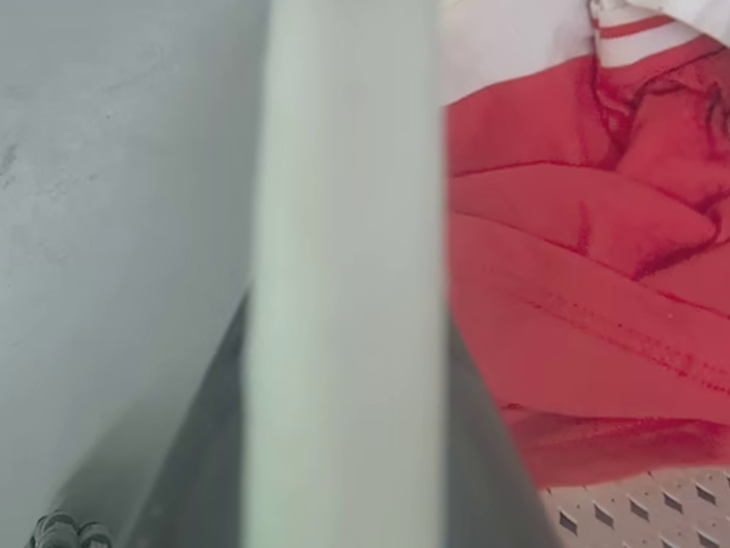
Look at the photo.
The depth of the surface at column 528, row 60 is 0.221 metres.
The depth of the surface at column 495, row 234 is 0.208 metres.
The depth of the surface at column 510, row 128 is 0.221 metres.
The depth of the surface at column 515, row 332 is 0.209 metres.
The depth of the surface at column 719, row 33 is 0.202 metres.
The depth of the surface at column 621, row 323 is 0.203 metres.
